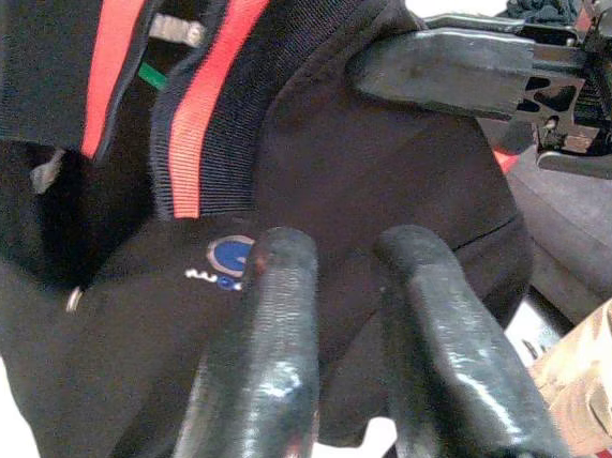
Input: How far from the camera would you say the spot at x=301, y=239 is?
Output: 97mm
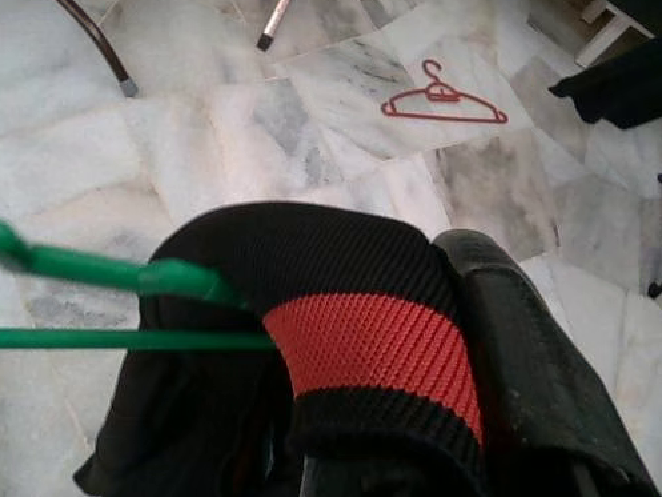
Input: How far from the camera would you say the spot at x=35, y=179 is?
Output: 850mm
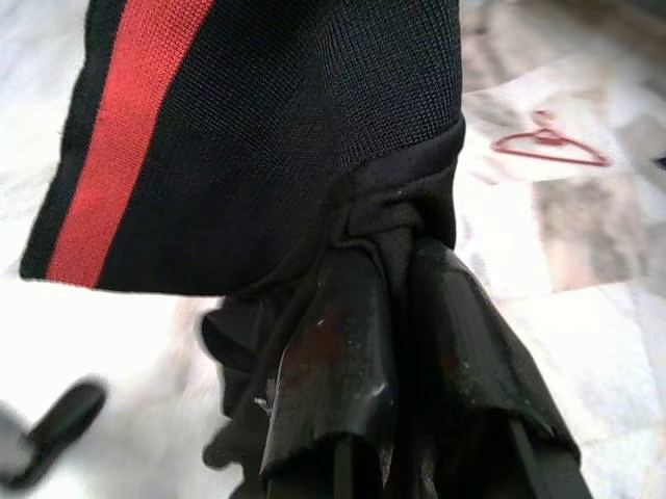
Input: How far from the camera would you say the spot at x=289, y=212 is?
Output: 110mm
